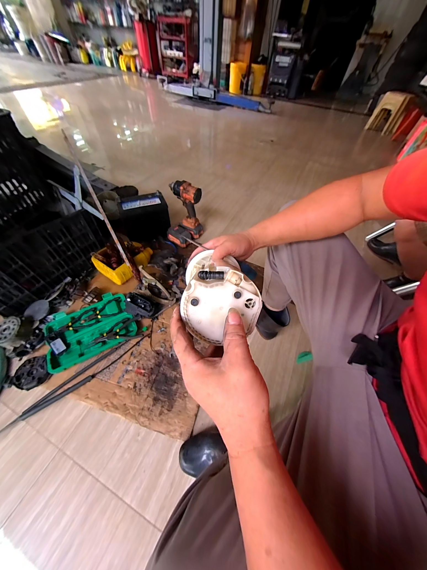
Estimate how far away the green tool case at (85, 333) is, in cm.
72.5
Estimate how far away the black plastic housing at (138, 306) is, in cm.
75.7
